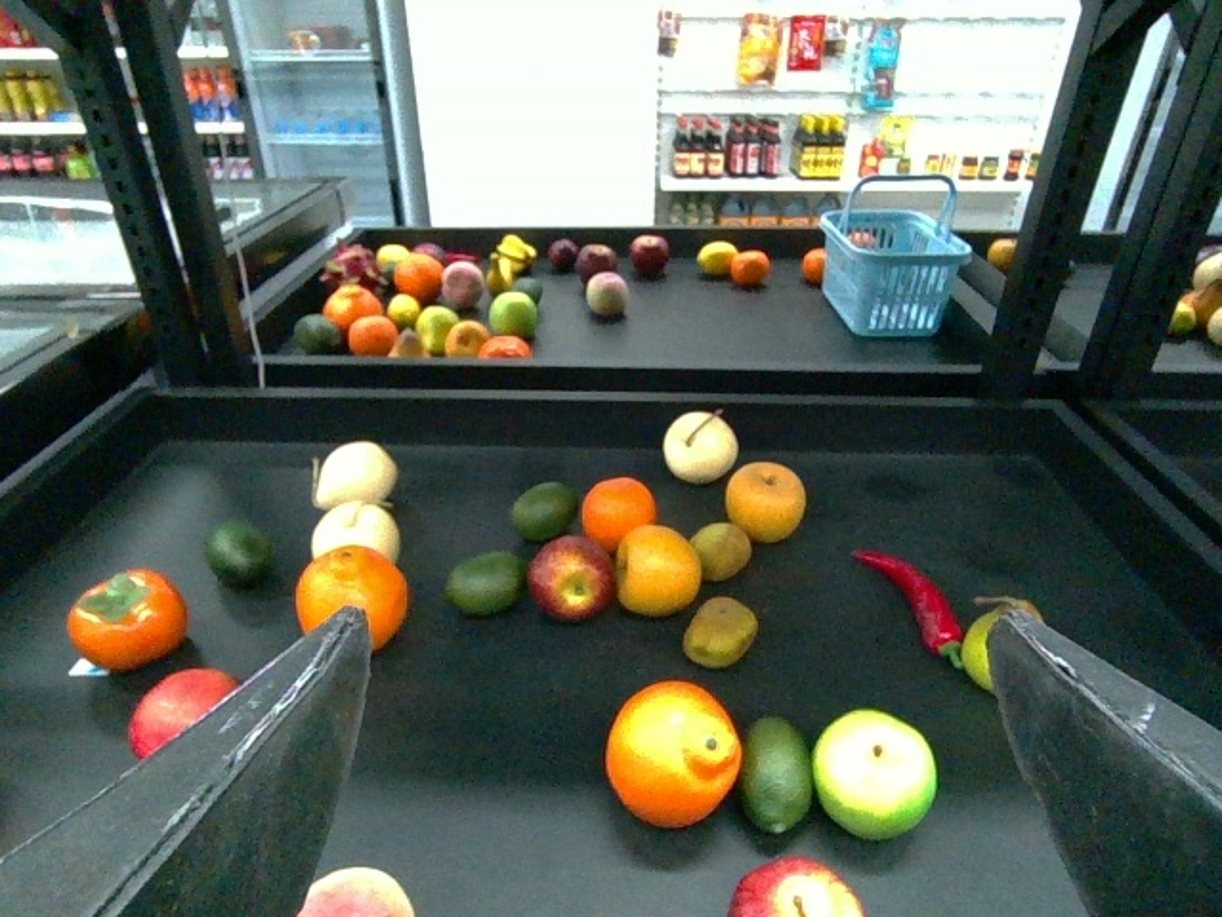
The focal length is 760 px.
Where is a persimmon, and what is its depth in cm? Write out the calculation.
Pixel: (126, 616)
Opposite edges: (106, 579), (148, 663)
Apparent size = √((148 − 106)² + (663 − 579)²) = 94 px
Actual size ≈ 8.2 cm
Distance = focal length × actual size ÷ apparent size = 760 × 8.2 ÷ 94 = 66.3 cm
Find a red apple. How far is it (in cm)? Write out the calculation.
Pixel: (573, 579)
Opposite edges: (527, 578), (613, 578)
Apparent size = 613 − 527 = 86 px
Actual size ≈ 7.9 cm
Distance = focal length × actual size ÷ apparent size = 760 × 7.9 ÷ 86 = 69.8 cm
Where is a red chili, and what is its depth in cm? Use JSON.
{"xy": [913, 591], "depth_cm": 72.9}
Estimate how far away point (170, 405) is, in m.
1.016
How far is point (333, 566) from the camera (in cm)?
65.7
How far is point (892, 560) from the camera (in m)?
0.772
